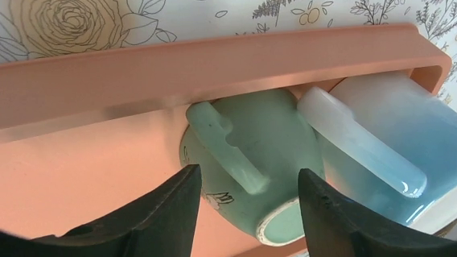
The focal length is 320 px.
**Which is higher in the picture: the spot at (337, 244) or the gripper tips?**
The gripper tips are higher in the picture.

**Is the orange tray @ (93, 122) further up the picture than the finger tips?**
Yes.

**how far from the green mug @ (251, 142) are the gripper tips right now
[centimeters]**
1.5 centimeters away.

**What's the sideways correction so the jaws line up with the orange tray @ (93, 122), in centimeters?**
Roughly 6.1 centimeters to the left.

